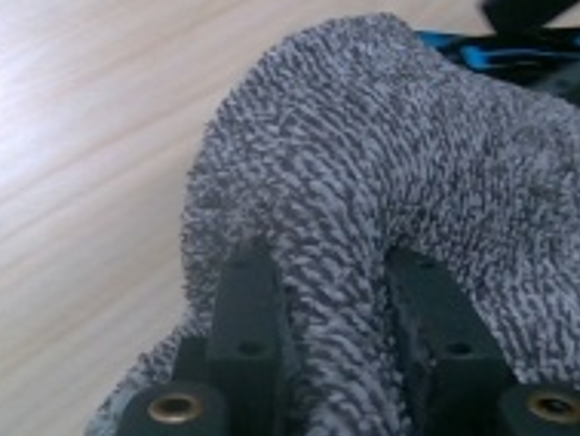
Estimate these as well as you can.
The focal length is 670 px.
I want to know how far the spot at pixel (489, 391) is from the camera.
7.1 cm
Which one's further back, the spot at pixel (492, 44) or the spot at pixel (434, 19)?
the spot at pixel (434, 19)
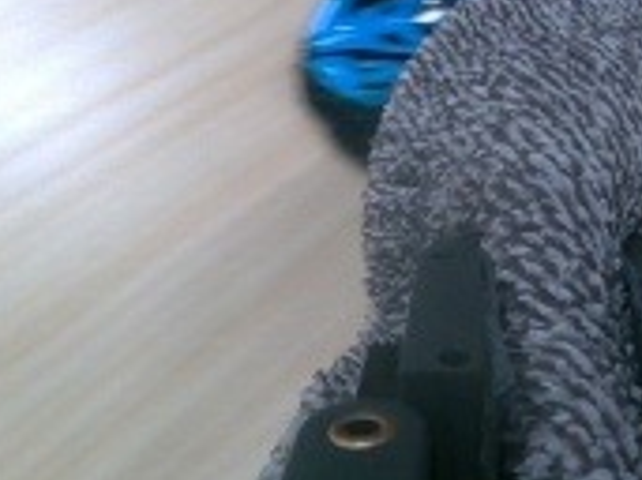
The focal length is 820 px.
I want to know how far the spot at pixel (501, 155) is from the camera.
9.8 cm
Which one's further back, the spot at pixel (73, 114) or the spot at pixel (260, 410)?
the spot at pixel (73, 114)
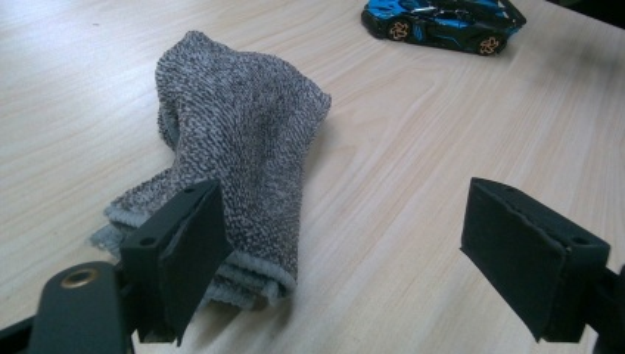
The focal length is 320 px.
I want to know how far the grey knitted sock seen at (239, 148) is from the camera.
13.2 cm
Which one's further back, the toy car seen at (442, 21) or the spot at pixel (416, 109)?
the toy car seen at (442, 21)
